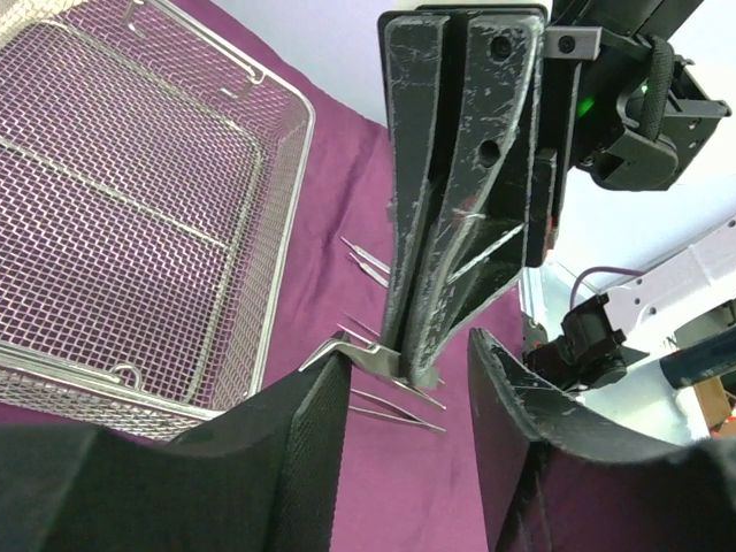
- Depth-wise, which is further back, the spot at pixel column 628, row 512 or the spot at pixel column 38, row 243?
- The spot at pixel column 38, row 243
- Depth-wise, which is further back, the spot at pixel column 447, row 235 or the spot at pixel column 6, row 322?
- The spot at pixel column 6, row 322
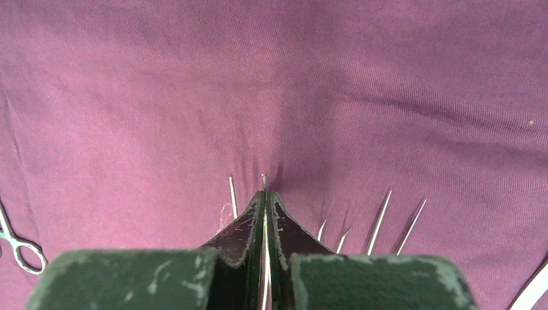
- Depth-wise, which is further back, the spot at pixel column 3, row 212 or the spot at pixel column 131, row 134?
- The spot at pixel column 3, row 212
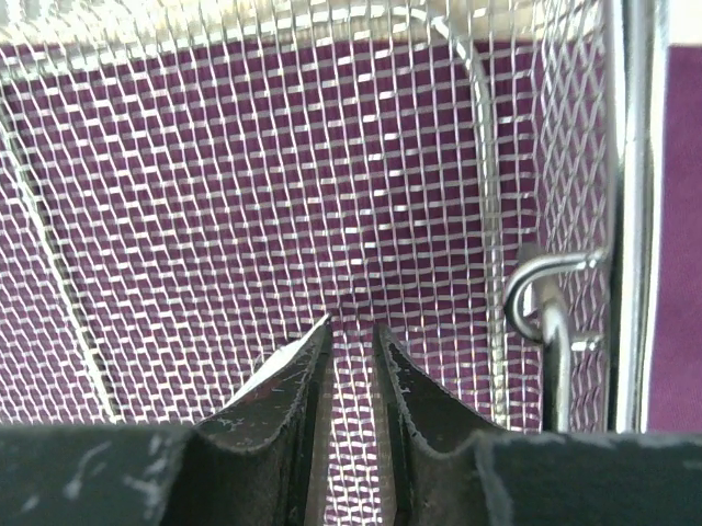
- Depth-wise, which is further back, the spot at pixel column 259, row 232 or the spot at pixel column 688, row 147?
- The spot at pixel column 259, row 232
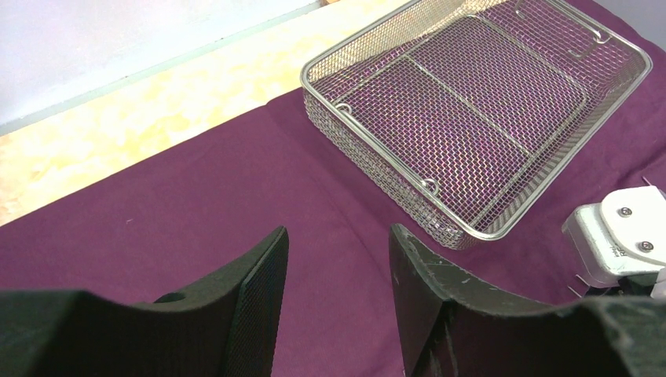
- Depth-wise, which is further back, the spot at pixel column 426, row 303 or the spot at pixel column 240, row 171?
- The spot at pixel column 240, row 171
